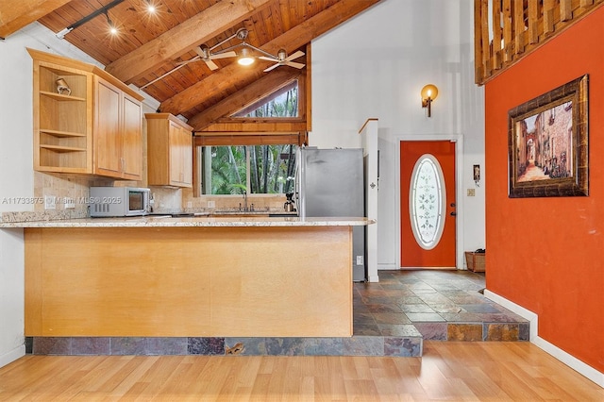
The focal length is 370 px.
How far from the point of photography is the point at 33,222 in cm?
262

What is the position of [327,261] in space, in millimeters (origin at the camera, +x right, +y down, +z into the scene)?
(190, 445, 2721)

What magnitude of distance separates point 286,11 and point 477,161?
3.32m

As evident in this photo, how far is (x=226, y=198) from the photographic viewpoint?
628 cm

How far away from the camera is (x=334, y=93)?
5.41m

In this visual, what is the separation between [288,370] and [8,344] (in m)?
2.00

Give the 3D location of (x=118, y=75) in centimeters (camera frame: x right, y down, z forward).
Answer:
(-190, -129, 385)

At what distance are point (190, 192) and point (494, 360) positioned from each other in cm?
495

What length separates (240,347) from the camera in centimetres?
276

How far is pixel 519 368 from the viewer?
253cm

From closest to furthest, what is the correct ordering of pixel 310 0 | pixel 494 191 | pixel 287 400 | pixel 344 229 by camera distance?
1. pixel 287 400
2. pixel 344 229
3. pixel 494 191
4. pixel 310 0

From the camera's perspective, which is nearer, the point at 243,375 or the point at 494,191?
the point at 243,375

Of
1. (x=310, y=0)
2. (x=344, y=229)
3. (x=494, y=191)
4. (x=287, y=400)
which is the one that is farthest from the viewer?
(x=310, y=0)

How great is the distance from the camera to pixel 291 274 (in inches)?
107

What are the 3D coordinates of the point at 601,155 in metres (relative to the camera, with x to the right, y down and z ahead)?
(1.83, -0.28, 2.28)

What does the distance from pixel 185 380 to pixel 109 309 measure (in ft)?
2.78

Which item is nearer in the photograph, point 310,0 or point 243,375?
point 243,375

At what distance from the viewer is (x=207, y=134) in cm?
616

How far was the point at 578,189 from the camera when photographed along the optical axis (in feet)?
8.06

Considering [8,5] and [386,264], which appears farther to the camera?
[386,264]

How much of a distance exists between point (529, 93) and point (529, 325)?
1.87 m

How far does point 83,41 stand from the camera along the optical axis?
331 cm

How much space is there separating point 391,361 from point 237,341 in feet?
3.69
